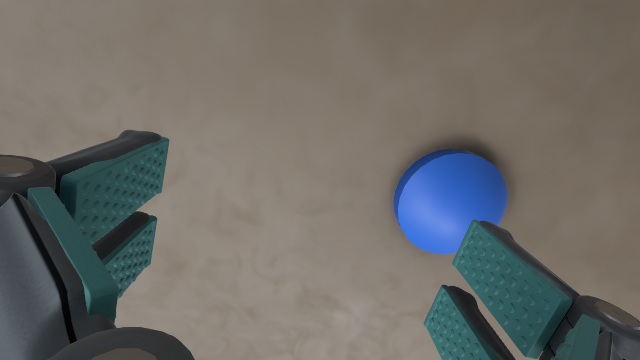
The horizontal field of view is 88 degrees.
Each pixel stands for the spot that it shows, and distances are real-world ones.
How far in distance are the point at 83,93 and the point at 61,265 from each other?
0.26 metres

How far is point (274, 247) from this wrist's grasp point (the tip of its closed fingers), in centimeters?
17.7

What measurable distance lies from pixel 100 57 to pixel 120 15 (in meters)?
0.03

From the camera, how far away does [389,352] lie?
0.34 metres

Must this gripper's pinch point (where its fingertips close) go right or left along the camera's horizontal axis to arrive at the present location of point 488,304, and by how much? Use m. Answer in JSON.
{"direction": "right", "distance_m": 0.057}

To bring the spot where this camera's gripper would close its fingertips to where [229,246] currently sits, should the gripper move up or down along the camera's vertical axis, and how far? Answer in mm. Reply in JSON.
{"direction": "down", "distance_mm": 36}

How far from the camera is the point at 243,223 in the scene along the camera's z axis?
11.31 inches

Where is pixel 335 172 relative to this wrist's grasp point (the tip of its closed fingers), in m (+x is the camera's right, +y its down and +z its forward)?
(0.016, -0.029, 0.148)

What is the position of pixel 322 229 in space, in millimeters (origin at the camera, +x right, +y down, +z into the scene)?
(2, 43, 292)

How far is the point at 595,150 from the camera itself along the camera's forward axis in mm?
277

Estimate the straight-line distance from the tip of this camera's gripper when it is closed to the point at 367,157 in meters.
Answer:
0.16

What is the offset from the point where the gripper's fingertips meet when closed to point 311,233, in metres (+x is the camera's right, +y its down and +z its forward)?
(-0.004, 0.024, 0.166)

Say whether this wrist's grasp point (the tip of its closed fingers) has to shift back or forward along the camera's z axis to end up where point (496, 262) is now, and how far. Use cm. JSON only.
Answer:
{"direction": "back", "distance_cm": 1.9}

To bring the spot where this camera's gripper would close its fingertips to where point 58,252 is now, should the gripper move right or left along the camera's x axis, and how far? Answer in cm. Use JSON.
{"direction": "left", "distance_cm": 3.5}

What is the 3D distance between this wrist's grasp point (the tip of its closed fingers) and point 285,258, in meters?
0.18

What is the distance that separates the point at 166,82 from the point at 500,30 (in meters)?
0.25

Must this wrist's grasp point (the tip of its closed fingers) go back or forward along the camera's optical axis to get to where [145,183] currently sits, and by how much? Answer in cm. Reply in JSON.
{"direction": "back", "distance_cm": 2.4}

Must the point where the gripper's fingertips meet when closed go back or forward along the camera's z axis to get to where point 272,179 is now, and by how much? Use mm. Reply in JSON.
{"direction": "forward", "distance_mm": 148}

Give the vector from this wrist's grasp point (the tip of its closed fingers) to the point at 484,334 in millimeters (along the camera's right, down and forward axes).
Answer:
(58, 28, -17)

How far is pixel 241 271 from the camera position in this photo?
0.30 meters
